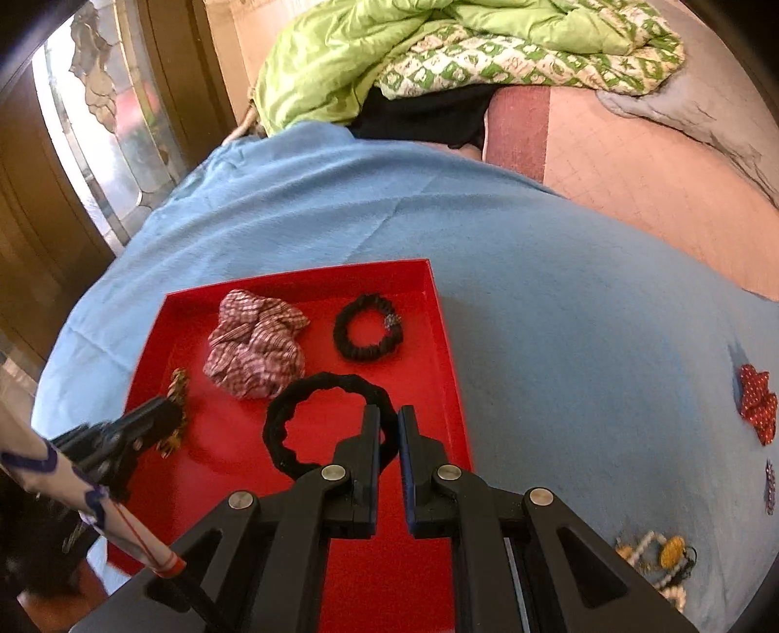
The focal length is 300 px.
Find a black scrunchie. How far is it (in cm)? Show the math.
Pixel: (363, 302)
Endpoints: (335, 345), (396, 312)
Size in pixels = √((396 − 335)² + (345 − 312)²) = 69 px
Real size ≈ 5.0 cm
Depth = focal length × real size / size in pixels = 300 × 5.0 / 69 = 21.7 cm
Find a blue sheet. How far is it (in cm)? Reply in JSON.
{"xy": [599, 348], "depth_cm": 20.1}
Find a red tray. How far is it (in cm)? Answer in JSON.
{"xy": [390, 581], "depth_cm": 12.7}
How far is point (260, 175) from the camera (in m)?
0.380
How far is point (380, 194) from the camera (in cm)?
33.8
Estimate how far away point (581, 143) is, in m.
0.300
